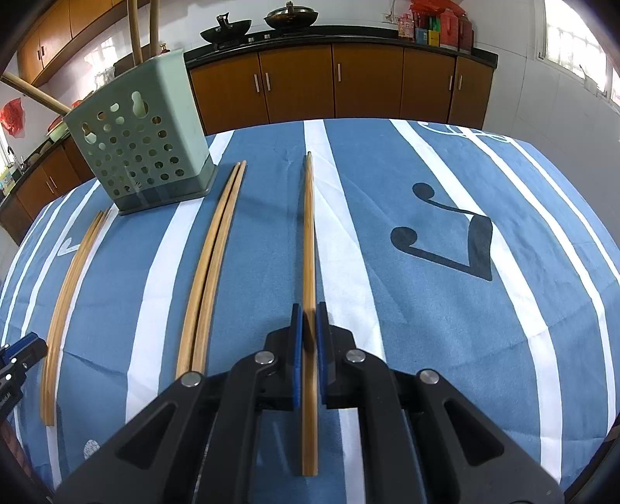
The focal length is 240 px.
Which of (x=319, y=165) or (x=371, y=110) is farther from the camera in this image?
(x=371, y=110)

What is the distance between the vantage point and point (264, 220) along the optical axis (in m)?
0.183

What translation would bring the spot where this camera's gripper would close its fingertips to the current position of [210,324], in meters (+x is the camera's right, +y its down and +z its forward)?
(-0.060, 0.007, 0.001)

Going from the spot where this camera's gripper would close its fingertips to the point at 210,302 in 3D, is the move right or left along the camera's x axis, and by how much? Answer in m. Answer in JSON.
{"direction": "left", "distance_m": 0.061}

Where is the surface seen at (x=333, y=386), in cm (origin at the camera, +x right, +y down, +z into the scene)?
(0.8, 4.3, 6.7)

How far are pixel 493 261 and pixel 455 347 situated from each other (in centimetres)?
8.0

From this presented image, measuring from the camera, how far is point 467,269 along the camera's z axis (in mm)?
140

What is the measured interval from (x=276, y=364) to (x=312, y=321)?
0.051 meters

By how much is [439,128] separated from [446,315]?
1.058 feet

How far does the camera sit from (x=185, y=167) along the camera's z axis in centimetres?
18.6

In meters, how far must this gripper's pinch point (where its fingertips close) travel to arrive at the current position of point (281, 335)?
0.037

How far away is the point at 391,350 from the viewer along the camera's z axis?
114 mm

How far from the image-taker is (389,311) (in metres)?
0.128

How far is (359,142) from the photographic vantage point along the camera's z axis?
261 mm

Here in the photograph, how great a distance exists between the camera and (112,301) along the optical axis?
0.467 ft

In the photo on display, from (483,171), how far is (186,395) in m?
0.332

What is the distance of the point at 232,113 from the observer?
111.5cm

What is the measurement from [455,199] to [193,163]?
24.4cm

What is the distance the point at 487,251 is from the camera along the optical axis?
5.81 inches

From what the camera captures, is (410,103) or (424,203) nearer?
(424,203)

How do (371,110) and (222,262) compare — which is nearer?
(222,262)

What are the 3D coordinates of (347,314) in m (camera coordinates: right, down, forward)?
(0.021, 0.035, 0.130)

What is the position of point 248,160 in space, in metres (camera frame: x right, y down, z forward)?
(-0.067, -0.104, 0.248)

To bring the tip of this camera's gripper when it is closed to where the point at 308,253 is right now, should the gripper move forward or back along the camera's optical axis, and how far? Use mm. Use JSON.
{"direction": "forward", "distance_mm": 24}

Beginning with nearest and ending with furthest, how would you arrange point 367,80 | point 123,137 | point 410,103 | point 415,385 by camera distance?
point 415,385 → point 123,137 → point 367,80 → point 410,103

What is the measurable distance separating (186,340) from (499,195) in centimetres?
30.7

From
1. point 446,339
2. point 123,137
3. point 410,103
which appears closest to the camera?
point 446,339
